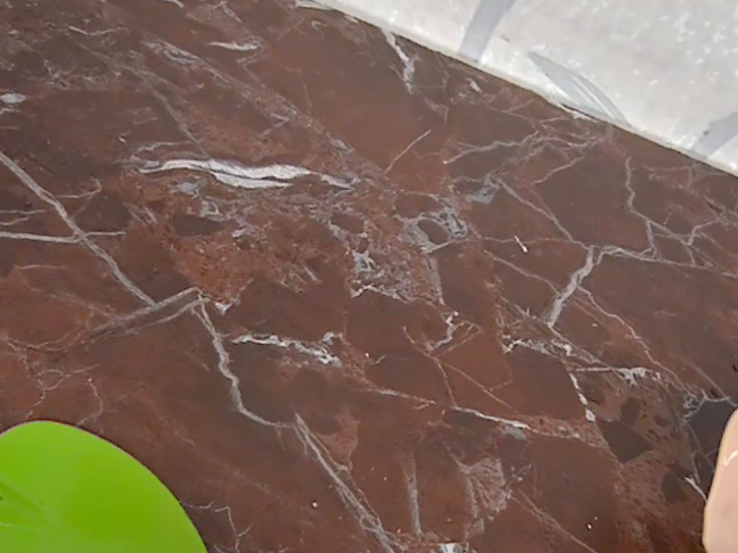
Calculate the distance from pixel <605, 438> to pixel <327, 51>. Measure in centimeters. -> 29.9
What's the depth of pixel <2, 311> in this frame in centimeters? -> 34.1
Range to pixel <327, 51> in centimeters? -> 53.6
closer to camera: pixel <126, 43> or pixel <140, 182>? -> pixel <140, 182>
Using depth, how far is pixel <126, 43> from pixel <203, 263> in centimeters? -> 16.5
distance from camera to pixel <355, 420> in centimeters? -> 37.0
